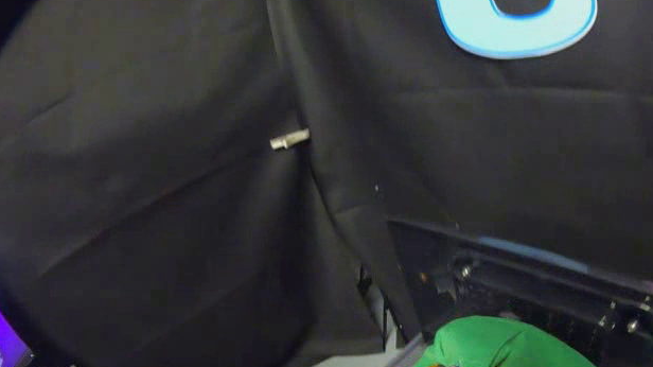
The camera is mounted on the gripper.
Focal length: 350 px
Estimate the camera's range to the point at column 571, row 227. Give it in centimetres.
52.1 cm

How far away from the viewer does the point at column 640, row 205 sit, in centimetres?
39.6 cm

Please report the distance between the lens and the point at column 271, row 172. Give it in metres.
0.954 m

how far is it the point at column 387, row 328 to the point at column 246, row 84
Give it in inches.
37.6 in

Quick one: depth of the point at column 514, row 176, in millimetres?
581 mm

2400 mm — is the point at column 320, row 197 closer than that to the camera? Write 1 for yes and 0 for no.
1

